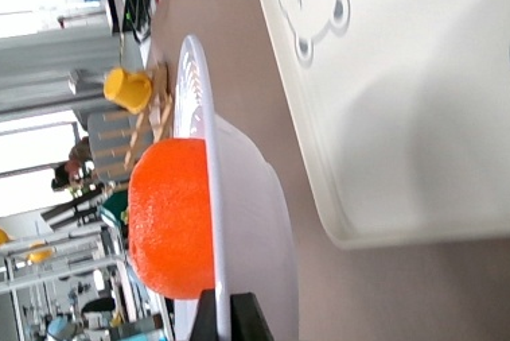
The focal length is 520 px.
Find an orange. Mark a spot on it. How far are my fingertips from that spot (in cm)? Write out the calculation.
Where the fingertips would meet: at (235, 317), depth ~ 16.4 cm
Orange: at (168, 189), depth ~ 20.6 cm
Forward = object depth - fingertip depth = 20.6 - 16.4 = 4.2 cm
Right of the fingertips ~ -2.9 cm
Down from the fingertips ~ -3.5 cm
Distance = sqrt(forward**2 + right**2 + down**2) = sqrt(4.2**2 + (-2.9)**2 + (-3.5)**2) = 6.2 cm
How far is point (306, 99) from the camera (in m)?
0.458
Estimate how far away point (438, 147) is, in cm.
30.7
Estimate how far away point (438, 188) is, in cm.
31.3
